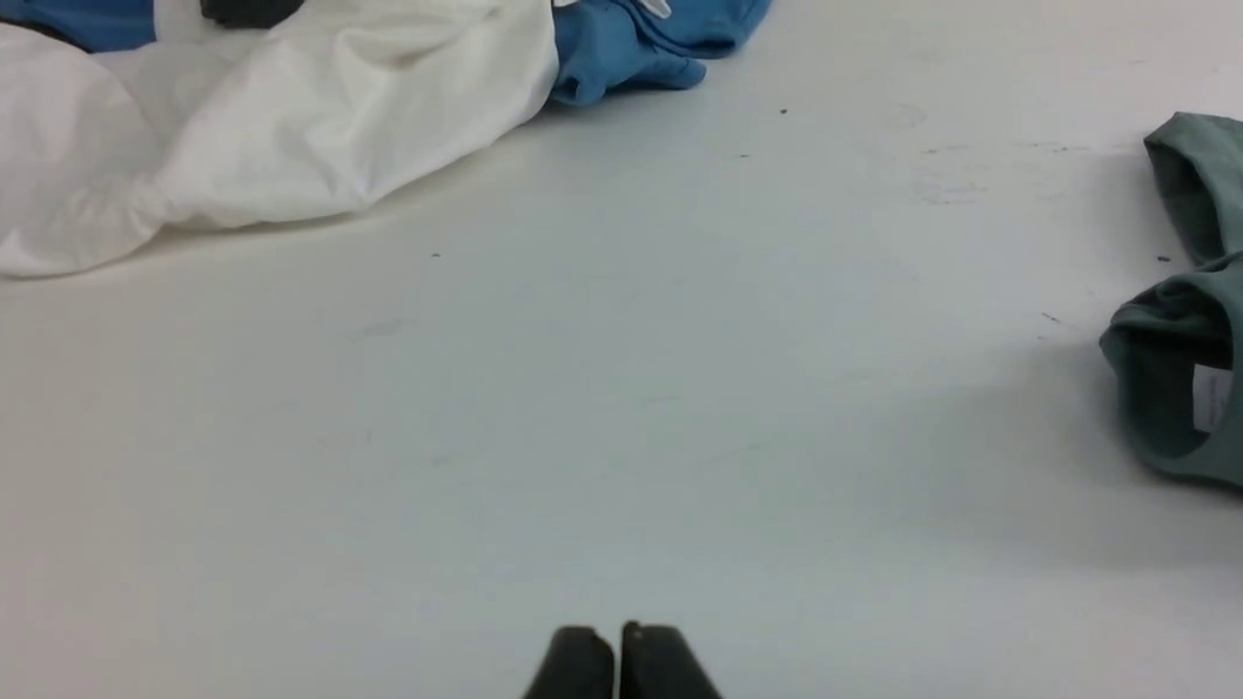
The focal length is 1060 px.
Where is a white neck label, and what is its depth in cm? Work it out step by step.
Position in the image: (1211, 397)
Edges: (1202, 431), (1214, 368)
Size in the image = √((1214 - 1202)² + (431 - 368)²) = 64 px
True size ≈ 1.7 cm
Depth = focal length × true size / size in the image = 1060 × 1.7 / 64 = 28.2 cm
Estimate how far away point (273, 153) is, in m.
0.385
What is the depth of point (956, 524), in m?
0.291
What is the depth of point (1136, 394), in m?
0.307
